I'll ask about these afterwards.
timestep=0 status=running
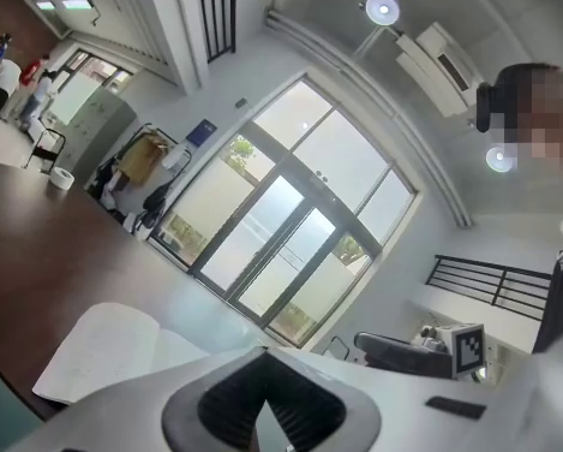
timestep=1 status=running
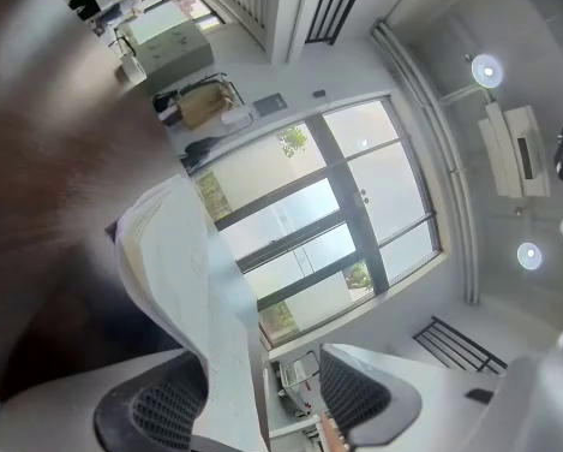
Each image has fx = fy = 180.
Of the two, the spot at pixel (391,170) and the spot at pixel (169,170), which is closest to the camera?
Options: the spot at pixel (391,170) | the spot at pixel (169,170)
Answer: the spot at pixel (169,170)
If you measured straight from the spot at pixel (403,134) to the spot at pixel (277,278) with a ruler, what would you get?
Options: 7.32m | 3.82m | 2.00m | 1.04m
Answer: 3.82m
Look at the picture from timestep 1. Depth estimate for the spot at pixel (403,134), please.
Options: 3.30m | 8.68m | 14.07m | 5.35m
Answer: 3.30m
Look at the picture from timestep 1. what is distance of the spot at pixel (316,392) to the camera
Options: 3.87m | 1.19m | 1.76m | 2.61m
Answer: 2.61m
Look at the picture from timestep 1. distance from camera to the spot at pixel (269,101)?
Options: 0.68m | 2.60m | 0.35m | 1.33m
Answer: 2.60m
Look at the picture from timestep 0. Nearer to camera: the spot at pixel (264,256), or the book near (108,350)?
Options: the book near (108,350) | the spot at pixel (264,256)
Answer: the book near (108,350)
